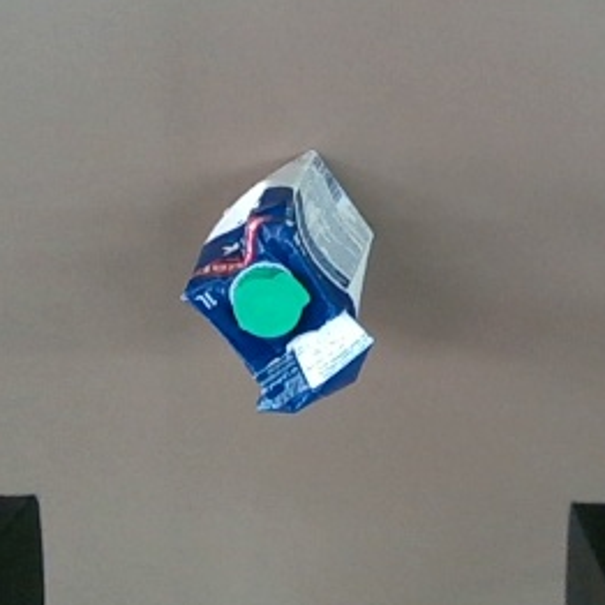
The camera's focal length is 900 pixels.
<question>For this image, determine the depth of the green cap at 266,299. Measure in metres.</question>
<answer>0.399</answer>
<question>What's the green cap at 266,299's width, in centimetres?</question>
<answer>3.3</answer>
